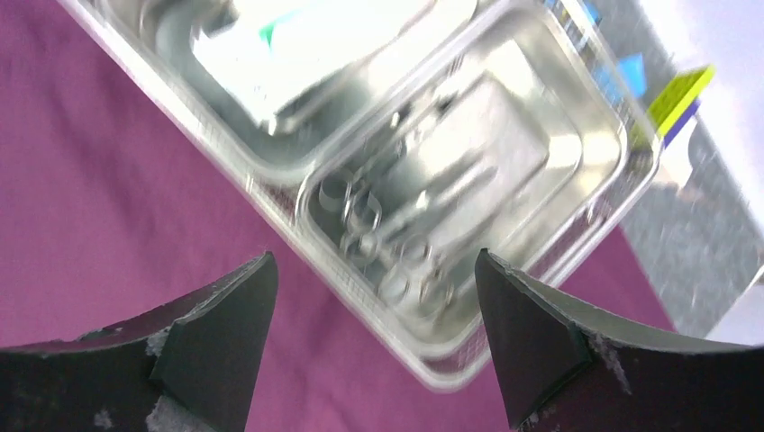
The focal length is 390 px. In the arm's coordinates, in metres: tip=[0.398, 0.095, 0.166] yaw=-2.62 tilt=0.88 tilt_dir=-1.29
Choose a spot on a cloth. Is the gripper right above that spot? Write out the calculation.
Cloth: at (128, 224)
Where the gripper would land: (321, 230)
Error right in the picture ≈ -0.130 m
Error up in the picture ≈ 0.006 m
Picture right, in the arm's axes = (cos(yaw), sin(yaw)) = (cos(-2.62), sin(-2.62)) = (-0.867, -0.498)
Picture up, in the arm's axes = (-sin(yaw), cos(yaw)) = (0.498, -0.867)
Move = error right * picture right + error up * picture up = -0.130 * (-0.867, -0.498) + 0.006 * (0.498, -0.867) = (0.116, 0.060) m
Target = tip + move = (0.398, 0.095) + (0.116, 0.060) = (0.514, 0.155) m
Distance to move = sqrt(0.116^2 + 0.060^2) = 0.131 m
Lined up (within 0.02 m)? 0.131 >= 0.02, so no
